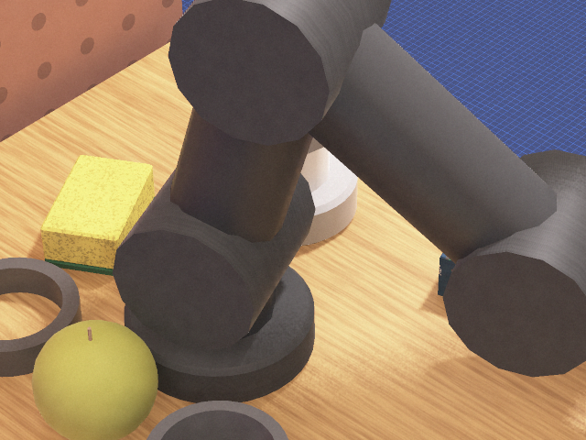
Query: Has the sponge @ (95,213) got more than 3 meters of space between it and the camera?
Result: nope
Query: Has the point at (246,335) got more than 0.8 meters of space between it and the camera?
Result: yep
Query: Has the point at (1,286) got more than 0.6 meters of space between it and the camera?
Result: yep
Query: Has the point at (380,120) got more than 0.5 meters of space between it and the camera?
Result: yep
Query: Has the point at (505,237) got more than 2 meters of space between it and the camera?
Result: nope
Query: Has the point at (141,351) got more than 0.9 meters of space between it and the camera?
Result: yep
